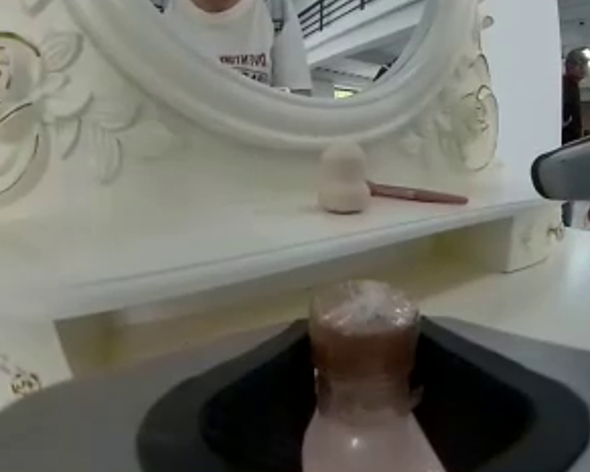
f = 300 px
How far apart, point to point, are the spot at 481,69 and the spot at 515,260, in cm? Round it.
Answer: 29 centimeters
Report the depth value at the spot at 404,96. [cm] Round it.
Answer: 30 centimeters
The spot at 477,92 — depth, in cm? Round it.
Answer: 36 centimeters
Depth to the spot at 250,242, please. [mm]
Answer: 181 millimeters
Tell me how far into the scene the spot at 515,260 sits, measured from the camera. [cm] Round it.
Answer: 30 centimeters
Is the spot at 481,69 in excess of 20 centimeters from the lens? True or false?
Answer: True
